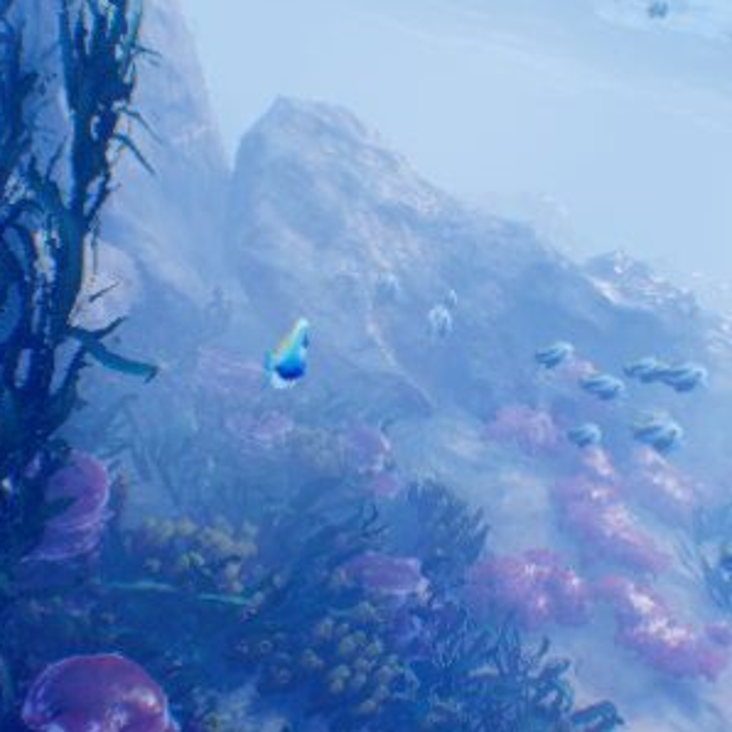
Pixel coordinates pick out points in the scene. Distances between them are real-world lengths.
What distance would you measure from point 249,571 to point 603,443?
932 cm

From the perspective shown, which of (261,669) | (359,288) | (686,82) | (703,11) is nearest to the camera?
(261,669)

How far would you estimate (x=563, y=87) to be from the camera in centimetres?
6124

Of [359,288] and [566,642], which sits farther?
[359,288]

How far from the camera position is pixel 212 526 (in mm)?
8283

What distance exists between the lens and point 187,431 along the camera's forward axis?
10.9 m

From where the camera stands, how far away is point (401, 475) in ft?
39.8

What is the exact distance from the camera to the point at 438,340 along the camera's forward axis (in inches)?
616

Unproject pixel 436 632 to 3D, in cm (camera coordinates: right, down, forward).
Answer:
(84, 291, 890)

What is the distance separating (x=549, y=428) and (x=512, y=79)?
60.9m

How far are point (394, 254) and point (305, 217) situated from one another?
74.2 inches

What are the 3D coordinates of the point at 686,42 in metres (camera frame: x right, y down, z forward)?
(14.07, -14.15, 31.94)

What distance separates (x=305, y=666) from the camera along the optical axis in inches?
297

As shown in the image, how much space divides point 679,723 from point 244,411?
677 cm

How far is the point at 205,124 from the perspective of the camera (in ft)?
56.8

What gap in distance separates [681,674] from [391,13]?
163 feet

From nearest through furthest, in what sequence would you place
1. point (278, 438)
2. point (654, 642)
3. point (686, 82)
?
point (654, 642) → point (278, 438) → point (686, 82)

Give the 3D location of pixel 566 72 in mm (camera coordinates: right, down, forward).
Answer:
(14220, -20707, 52482)

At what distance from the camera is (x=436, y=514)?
34.8 ft

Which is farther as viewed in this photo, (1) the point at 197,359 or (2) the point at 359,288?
(2) the point at 359,288

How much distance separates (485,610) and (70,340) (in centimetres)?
661

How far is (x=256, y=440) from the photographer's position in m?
10.9

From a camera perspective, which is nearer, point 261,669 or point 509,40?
point 261,669
